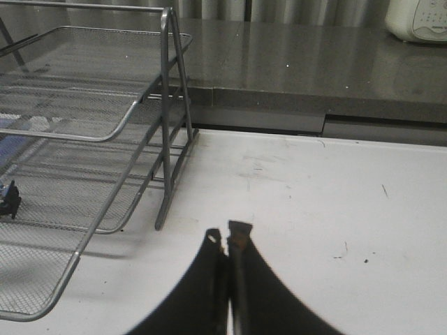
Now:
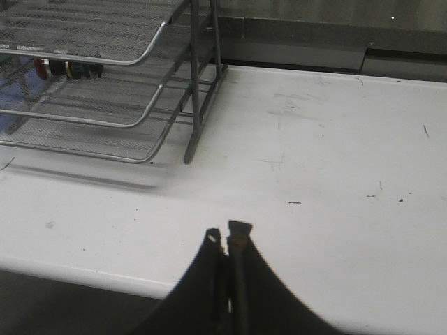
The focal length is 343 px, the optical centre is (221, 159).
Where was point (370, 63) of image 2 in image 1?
[330, 126]
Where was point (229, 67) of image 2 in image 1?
[200, 131]
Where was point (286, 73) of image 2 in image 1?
[253, 136]
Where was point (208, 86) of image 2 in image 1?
[180, 150]
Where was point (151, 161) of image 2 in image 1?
[122, 229]
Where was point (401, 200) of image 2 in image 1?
[366, 261]
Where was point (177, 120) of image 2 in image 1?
[148, 185]
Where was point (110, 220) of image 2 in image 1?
[76, 295]
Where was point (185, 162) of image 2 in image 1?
[156, 228]
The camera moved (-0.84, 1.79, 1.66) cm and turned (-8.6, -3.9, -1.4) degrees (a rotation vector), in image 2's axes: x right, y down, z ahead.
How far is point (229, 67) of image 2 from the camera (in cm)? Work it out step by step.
In image 1: (200, 131)
Lens distortion: small
With the camera's turn undone = (200, 131) rotated by (8.6, 3.9, 1.4) degrees = (225, 78)
Parallax in y = 78 - 67 = 11 px
Pixels from centre = 78 - 159 = -81 px
Depth = (focal length · move down - pixels from centre · move ahead) / parallax = (343 · 1.79 - (-81) · 1.66) / 11 = (613.97 - (-134.46)) / 11 = 748.43 / 11 = 68.0 cm
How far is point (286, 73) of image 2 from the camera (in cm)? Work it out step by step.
In image 1: (253, 136)
Lens distortion: small
With the camera's turn undone = (253, 136) rotated by (8.6, 3.9, 1.4) degrees = (279, 84)
Parallax in y = 84 - 73 = 11 px
Pixels from centre = 84 - 159 = -75 px
Depth = (focal length · move down - pixels from centre · move ahead) / parallax = (343 · 1.79 - (-75) · 1.66) / 11 = (613.97 - (-124.5)) / 11 = 738.47 / 11 = 67.1 cm
